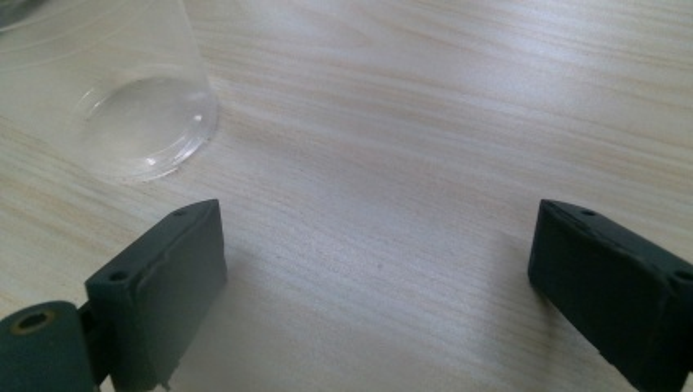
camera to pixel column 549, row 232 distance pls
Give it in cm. That's 8.2 centimetres.
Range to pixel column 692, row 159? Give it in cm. It's 12.1 centimetres away.
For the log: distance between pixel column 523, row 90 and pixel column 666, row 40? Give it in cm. Straight line: 7.2 centimetres.
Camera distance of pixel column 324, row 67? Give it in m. It's about 0.141 metres away.
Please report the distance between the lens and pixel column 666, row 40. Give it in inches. It's 5.9 inches away.
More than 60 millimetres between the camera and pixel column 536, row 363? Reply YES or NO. YES
